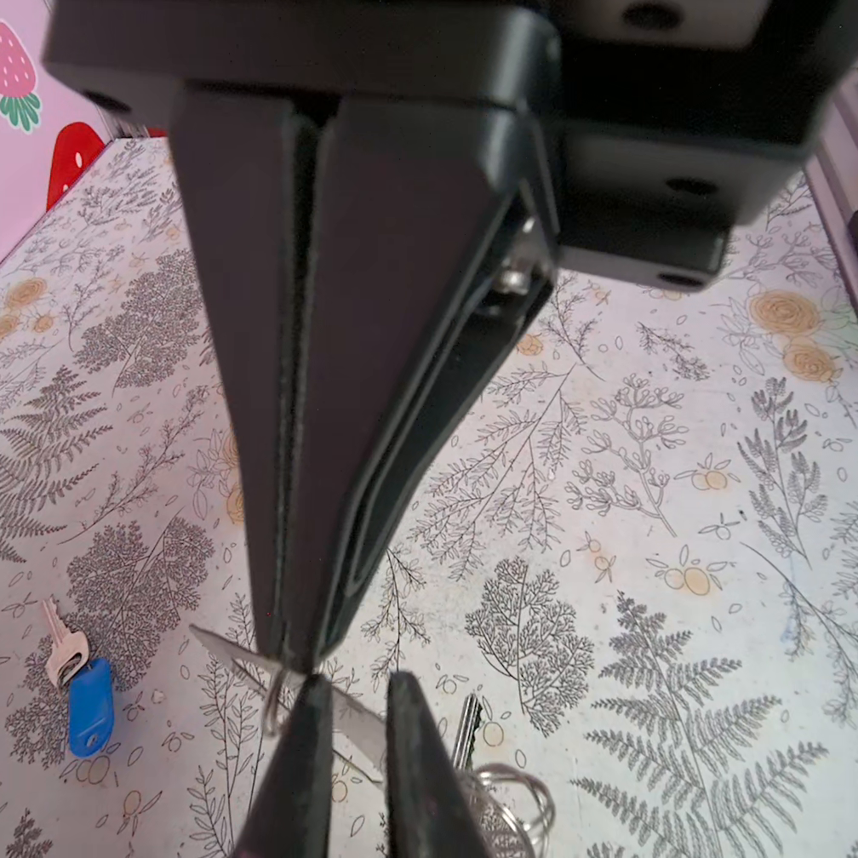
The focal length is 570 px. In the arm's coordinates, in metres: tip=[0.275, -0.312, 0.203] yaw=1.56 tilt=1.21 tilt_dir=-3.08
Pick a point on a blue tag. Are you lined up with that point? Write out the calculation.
Blue tag: at (94, 682)
Going straight down, the gripper lands at: (455, 836)
Offset right in the image ≈ -0.177 m
Offset up in the image ≈ 0.064 m
Image right, in the arm's axes = (cos(yaw), sin(yaw)) = (cos(1.56), sin(1.56)) = (0.011, 1.000)
Image up, in the arm's axes = (-sin(yaw), cos(yaw)) = (-1.000, 0.011)
Move = offset right × image right + offset up × image up = -0.177 × (0.011, 1.000) + 0.064 × (-1.000, 0.011) = (-0.066, -0.176) m
New position = tip + move = (0.275, -0.312) + (-0.066, -0.176) = (0.209, -0.488) m
Length of the move = √((-0.066)² + (-0.176)²) = 0.188 m
Lined up (within 0.02 m)? 0.188 ≥ 0.02, so no
